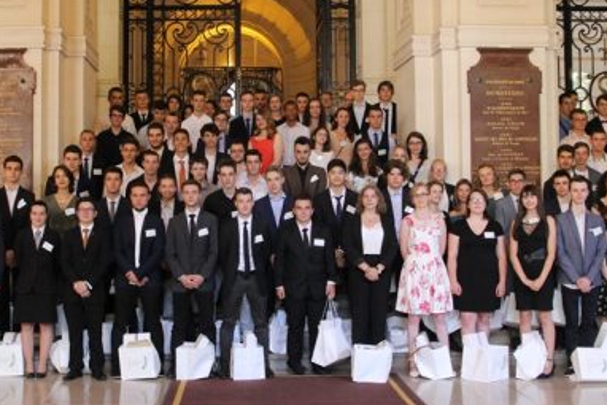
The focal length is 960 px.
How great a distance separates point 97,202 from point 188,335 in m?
1.29

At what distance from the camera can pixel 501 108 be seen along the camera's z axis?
9573 millimetres

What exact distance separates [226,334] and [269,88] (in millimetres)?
11093

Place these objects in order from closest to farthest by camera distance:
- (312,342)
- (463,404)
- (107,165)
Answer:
(463,404)
(312,342)
(107,165)

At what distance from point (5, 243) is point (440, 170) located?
11.8 ft

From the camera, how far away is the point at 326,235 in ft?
24.2

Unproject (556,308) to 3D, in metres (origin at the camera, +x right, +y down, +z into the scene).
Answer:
(1.98, 0.83, 7.62)

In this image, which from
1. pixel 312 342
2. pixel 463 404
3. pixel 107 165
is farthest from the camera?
pixel 107 165

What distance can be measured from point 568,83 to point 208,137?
271 inches

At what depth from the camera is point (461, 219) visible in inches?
293

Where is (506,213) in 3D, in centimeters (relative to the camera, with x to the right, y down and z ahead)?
(167, 9, 798)

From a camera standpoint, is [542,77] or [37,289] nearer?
[37,289]

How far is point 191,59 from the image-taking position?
14.1 m

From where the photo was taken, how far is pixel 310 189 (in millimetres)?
8179

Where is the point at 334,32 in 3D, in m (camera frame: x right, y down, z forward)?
(0.44, -2.40, 13.47)

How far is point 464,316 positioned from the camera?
24.4 ft

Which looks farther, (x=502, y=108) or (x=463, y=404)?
(x=502, y=108)

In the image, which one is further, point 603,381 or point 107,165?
point 107,165

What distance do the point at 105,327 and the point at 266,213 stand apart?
1.57 metres

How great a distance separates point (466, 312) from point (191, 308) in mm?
2105

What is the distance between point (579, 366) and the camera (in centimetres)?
698

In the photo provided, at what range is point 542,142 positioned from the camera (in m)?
9.55

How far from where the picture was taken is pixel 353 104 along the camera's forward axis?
947 cm
